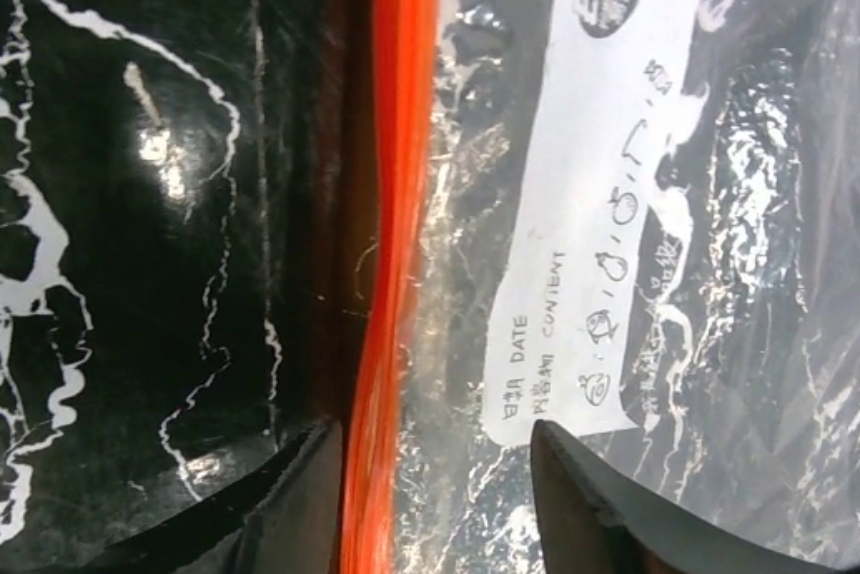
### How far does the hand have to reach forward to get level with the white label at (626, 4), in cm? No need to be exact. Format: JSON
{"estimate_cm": 9}

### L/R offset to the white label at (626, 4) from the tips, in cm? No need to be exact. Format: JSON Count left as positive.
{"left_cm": -5}

